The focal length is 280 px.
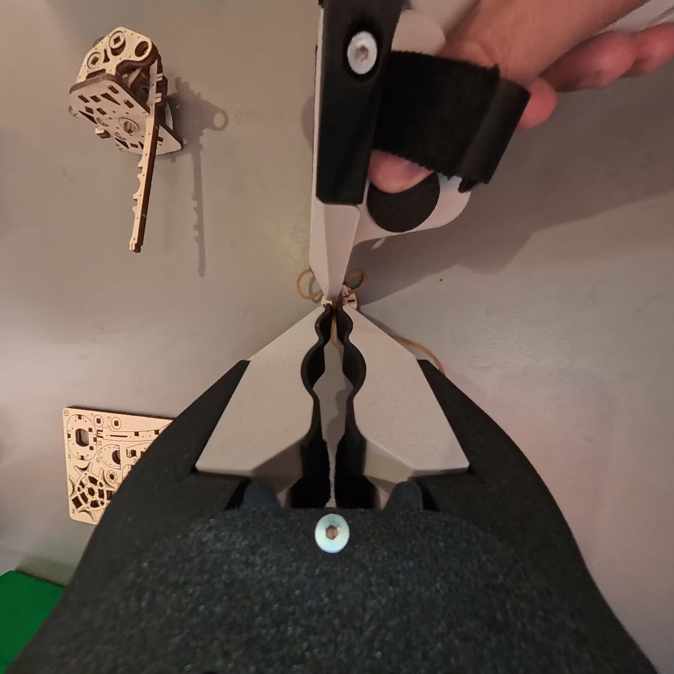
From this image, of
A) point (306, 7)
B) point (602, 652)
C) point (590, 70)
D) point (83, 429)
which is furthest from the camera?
point (83, 429)

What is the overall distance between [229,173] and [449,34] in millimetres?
139

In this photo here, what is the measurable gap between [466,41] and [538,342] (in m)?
0.124

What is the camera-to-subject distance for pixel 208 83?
6.67 inches

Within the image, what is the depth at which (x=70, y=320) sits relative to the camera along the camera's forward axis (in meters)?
0.213

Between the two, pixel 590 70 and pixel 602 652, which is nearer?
pixel 602 652

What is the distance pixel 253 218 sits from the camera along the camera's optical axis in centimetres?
17.0

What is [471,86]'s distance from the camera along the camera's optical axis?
67 millimetres

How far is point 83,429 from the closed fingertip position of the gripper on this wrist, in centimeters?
22.3

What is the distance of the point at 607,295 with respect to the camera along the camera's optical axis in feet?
0.430

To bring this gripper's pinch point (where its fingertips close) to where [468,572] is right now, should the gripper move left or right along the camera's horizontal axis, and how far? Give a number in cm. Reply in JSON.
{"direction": "right", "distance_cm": 2.1}

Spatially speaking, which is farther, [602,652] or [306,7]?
[306,7]

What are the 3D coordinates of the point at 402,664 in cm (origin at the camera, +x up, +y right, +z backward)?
(-4.3, 0.9, -3.7)

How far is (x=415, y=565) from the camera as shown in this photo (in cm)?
4.6

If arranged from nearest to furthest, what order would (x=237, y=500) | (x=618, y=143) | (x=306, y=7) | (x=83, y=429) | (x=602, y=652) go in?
(x=602, y=652), (x=237, y=500), (x=618, y=143), (x=306, y=7), (x=83, y=429)

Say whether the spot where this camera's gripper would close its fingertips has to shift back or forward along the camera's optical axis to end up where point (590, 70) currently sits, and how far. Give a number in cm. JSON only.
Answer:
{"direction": "back", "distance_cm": 6.6}

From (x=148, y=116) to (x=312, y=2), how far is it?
10.7 cm

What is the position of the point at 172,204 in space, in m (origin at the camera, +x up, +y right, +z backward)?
(0.086, -0.106, -0.183)

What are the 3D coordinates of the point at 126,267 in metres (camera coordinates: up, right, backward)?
(0.048, -0.146, -0.196)

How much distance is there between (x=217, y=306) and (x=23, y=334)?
18.1 centimetres

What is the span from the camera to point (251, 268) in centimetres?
17.4

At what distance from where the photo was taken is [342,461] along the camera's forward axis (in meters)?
0.170

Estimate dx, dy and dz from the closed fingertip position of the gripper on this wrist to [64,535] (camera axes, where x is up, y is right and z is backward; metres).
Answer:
(-0.179, -0.227, -0.082)

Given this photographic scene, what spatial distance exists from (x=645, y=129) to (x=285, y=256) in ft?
0.575

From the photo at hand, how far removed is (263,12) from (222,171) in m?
0.086

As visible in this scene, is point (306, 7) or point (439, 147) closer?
point (439, 147)

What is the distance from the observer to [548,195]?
13.3cm
